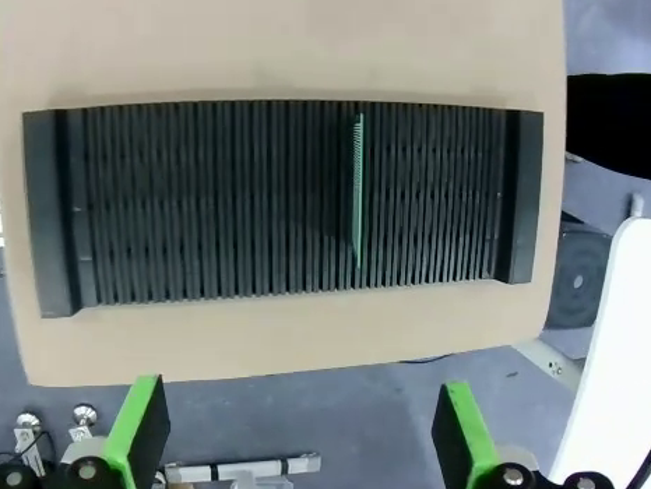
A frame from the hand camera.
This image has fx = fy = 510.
How far into the scene is the spot at 263,389, counting from the camera?
1: 1527 millimetres
2: 5502 millimetres
3: 2898 millimetres
4: 10445 millimetres

1

Note to self: check how much farther the spot at 327,375 is from the camera than the spot at 231,134.
1: 1154 millimetres
2: 1752 millimetres
3: 4039 millimetres
4: 2660 millimetres

1

How far into the scene is the spot at 118,396, counting from the camera?
1: 1390 millimetres
2: 2099 millimetres
3: 3170 millimetres

1

